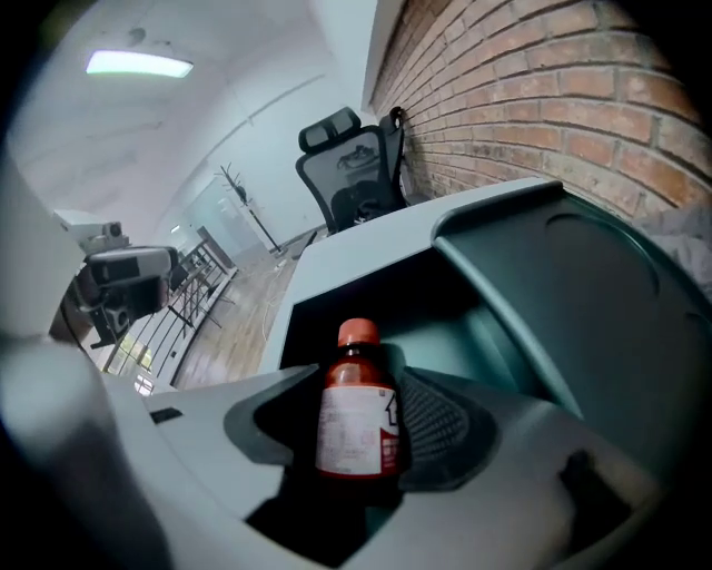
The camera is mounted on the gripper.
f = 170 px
Prompt: Would you say the spot at x=391, y=182 or the small bottle located at x=357, y=419 is farther from the camera?
Response: spot at x=391, y=182

Prompt: Say which is nearer to the lens: the spot at x=377, y=410 or the spot at x=384, y=163.
Response: spot at x=377, y=410

Prompt: What's the 3D distance the small bottle located at x=357, y=419 to the spot at x=377, y=410 in centimeters? No need to be exact.
Response: 1

Prompt: What distance separates the spot at x=478, y=164 from the camera in centimeters? No need to be exact.
Response: 46

Prompt: Which is closer: the spot at x=460, y=248, the spot at x=483, y=161?
Response: spot at x=460, y=248

Prompt: What's the z-distance of the spot at x=433, y=394 from the camera in centimeters? No need to be exact.
Response: 6

Prompt: How long would a straight line from the spot at x=433, y=394 to the spot at x=384, y=163 be in centimeters? No need to be exact.
Response: 101

